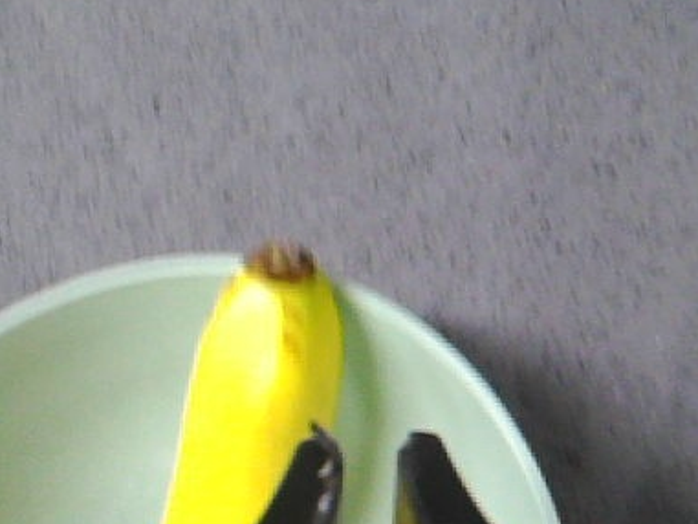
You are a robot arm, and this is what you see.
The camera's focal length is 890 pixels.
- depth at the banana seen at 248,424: 22.6 cm
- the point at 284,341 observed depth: 22.0 cm
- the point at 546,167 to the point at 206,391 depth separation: 13.5 cm
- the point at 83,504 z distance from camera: 28.7 cm
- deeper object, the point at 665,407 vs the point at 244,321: the point at 665,407
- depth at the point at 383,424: 25.9 cm
